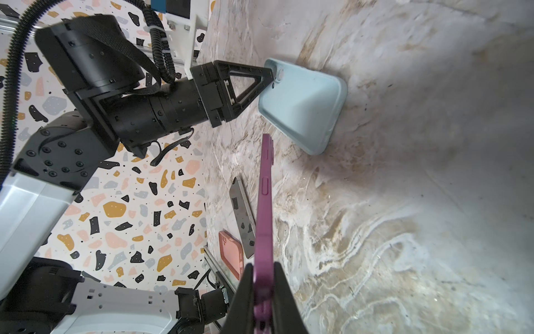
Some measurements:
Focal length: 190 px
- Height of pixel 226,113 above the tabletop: 0.074 m.
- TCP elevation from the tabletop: 0.108 m.
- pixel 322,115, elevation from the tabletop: 0.000 m.
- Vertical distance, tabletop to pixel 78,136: 0.221 m.
